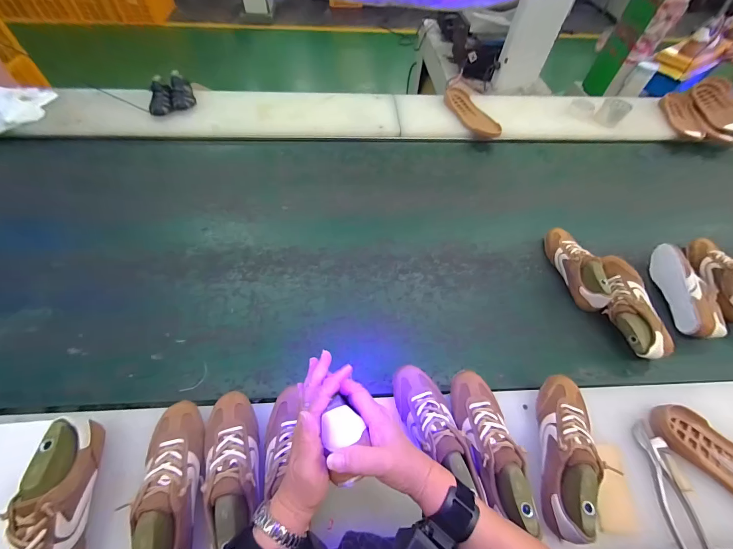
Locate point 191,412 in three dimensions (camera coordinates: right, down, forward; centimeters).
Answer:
(-29.1, 23.1, 51.3)

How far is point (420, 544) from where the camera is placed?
29.7 cm

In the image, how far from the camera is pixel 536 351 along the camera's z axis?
689mm

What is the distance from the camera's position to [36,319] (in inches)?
26.98

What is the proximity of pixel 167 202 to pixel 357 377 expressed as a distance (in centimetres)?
72.9

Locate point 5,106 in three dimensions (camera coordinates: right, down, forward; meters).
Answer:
(-1.160, -0.541, 0.990)

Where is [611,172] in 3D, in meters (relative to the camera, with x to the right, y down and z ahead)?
(0.897, -0.376, 1.128)

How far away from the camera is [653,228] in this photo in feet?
3.406

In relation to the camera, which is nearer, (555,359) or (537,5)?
(555,359)

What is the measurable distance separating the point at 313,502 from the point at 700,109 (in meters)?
1.845

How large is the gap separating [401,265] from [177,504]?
0.614 metres

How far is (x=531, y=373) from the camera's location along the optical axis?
0.666 metres

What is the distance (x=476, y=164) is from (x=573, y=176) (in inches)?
15.75

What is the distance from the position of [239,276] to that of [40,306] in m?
0.439

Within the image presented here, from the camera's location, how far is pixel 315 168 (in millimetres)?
1000

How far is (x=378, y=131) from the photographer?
1.082 m

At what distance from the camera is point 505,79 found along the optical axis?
123.9 centimetres

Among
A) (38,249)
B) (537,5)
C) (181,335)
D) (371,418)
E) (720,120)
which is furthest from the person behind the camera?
(720,120)

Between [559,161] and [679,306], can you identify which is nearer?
[679,306]

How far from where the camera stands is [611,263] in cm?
74.1

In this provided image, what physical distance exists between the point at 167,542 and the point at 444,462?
38.4 cm

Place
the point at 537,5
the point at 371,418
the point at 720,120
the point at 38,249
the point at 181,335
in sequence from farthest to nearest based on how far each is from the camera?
the point at 720,120 > the point at 537,5 > the point at 38,249 > the point at 181,335 > the point at 371,418

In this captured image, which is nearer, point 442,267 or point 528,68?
point 442,267
